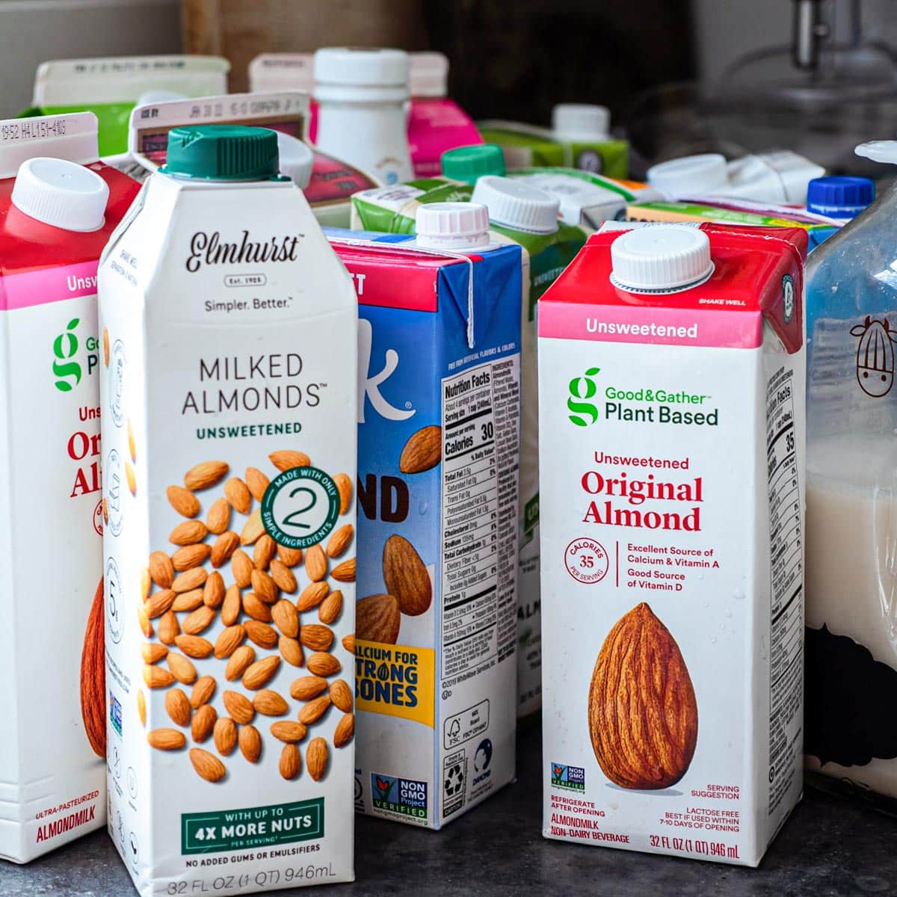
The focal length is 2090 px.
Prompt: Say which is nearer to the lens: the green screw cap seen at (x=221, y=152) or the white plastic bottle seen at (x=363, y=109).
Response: The green screw cap.

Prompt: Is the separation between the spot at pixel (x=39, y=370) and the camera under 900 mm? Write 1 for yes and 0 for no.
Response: 1

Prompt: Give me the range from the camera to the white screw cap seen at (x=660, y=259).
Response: Approx. 641 mm.

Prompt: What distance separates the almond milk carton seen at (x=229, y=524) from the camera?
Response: Approx. 633 mm.

